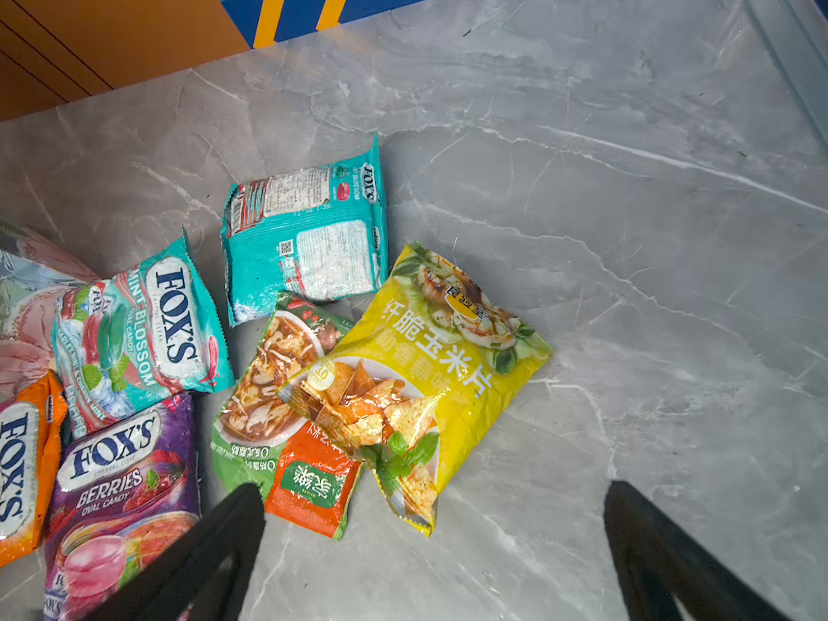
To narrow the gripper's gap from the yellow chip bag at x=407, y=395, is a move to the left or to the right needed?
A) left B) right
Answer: A
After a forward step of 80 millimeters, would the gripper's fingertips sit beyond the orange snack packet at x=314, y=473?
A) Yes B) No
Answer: B
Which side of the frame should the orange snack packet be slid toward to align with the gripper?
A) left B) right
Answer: B
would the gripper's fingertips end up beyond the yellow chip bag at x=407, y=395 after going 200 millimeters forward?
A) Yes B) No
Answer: A
